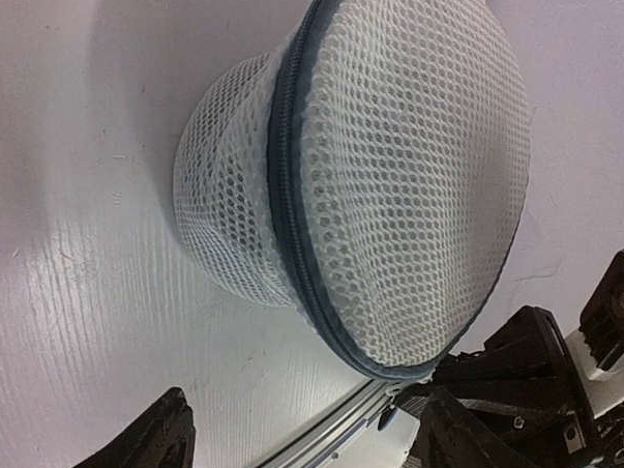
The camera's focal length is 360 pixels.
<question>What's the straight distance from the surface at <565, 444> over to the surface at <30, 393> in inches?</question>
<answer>around 10.7 inches</answer>
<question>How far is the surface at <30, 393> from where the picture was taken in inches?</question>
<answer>around 5.1 inches</answer>
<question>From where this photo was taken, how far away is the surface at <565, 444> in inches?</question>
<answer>around 4.8 inches</answer>
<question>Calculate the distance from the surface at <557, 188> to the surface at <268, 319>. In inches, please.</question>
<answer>around 25.1 inches</answer>
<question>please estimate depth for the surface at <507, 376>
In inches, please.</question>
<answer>around 5.7 inches</answer>
